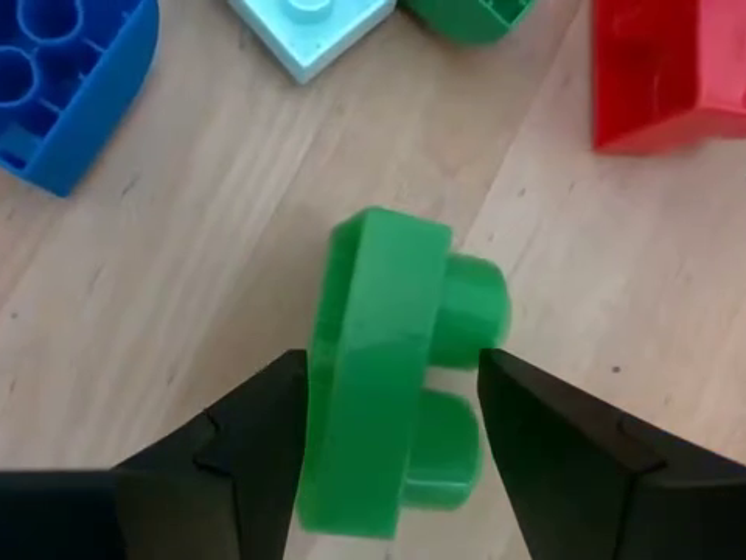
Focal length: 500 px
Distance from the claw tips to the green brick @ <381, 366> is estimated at 0.5 inches.
